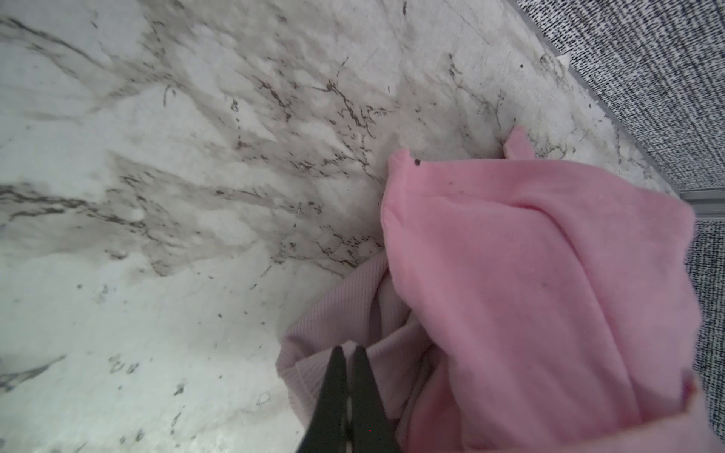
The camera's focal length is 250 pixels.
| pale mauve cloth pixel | (341,313) |
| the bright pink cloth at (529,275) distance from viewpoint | 10.2 centimeters |
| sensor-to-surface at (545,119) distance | 21.4 centimeters |
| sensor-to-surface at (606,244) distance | 10.1 centimeters |
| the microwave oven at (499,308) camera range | not found |
